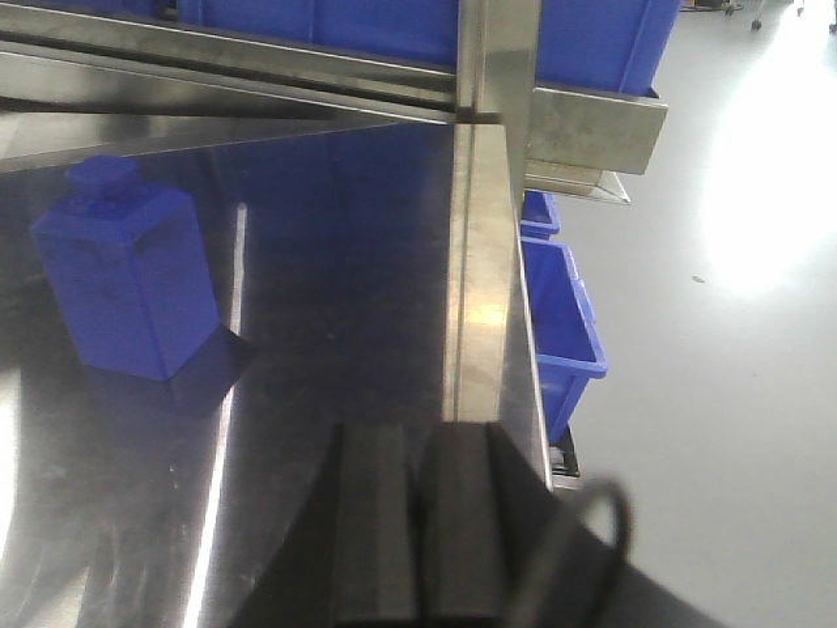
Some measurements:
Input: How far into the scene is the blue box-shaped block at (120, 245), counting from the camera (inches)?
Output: 9.6 inches
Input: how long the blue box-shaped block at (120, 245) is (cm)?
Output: 9.5 centimeters
